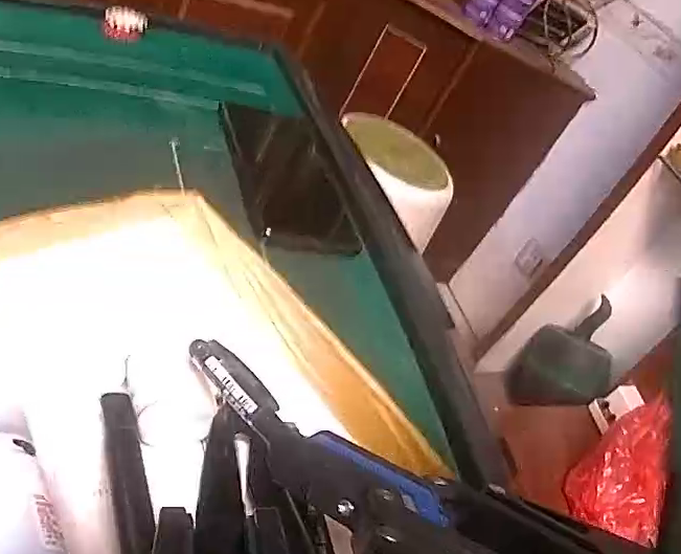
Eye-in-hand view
the surface at (x=575, y=9) to the surface at (x=425, y=90) dist - 0.457 m
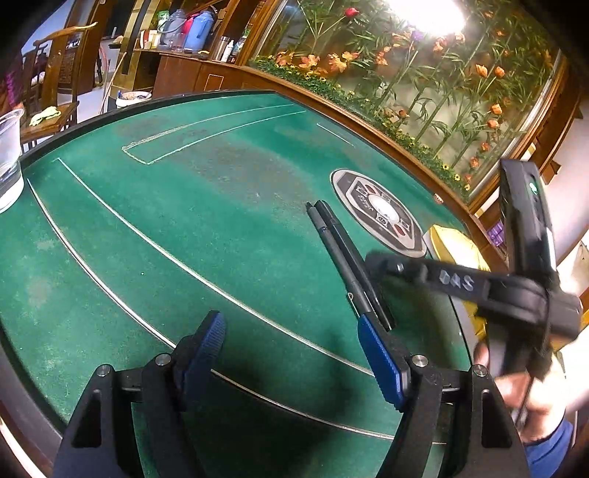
the surface at (x=247, y=205) to the surface at (x=364, y=327) dist - 0.141 m
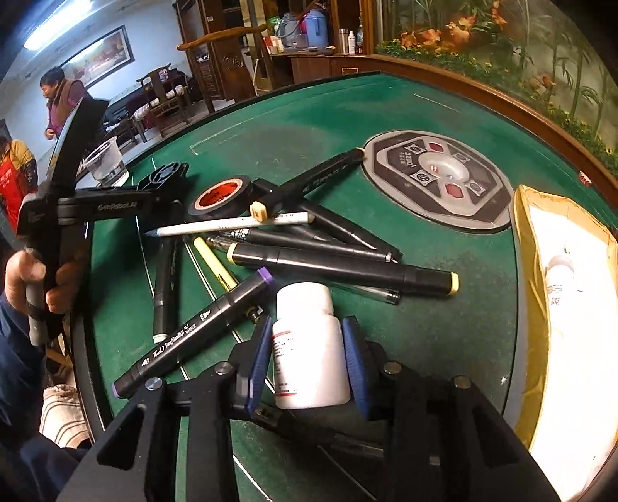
the surface at (x=288, y=379) to the surface at (x=335, y=425) dist - 0.045 m
